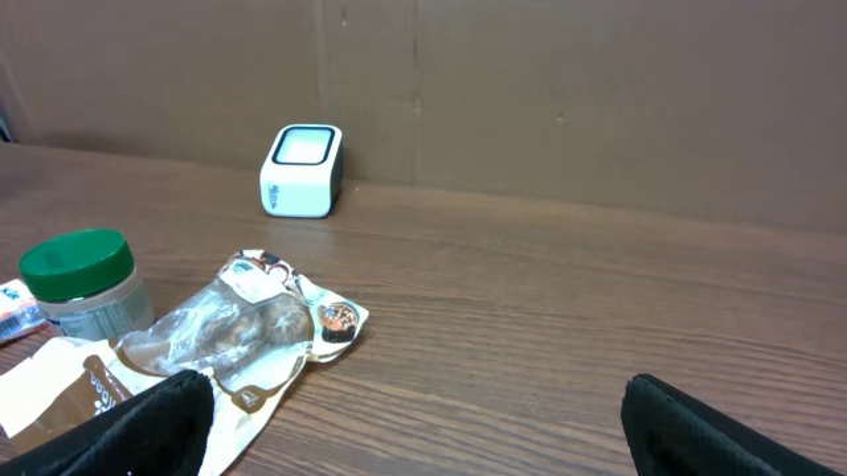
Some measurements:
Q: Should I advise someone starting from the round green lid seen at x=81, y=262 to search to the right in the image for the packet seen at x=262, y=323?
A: yes
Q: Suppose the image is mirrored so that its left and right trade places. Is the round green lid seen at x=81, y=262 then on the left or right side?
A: right
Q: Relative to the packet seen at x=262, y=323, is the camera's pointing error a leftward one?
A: no
